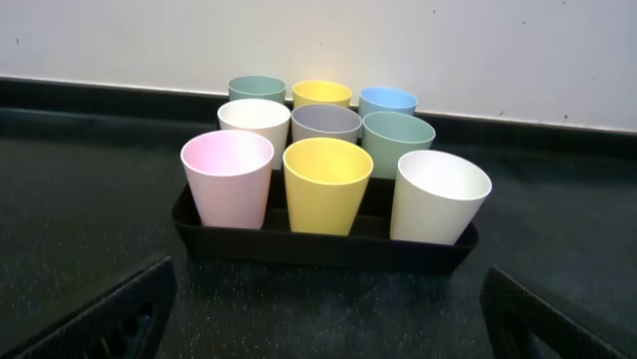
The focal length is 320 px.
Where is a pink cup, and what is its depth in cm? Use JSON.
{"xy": [229, 179], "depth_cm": 24.0}
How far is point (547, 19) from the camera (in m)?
0.418
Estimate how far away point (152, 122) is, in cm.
48.3
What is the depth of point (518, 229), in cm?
35.4
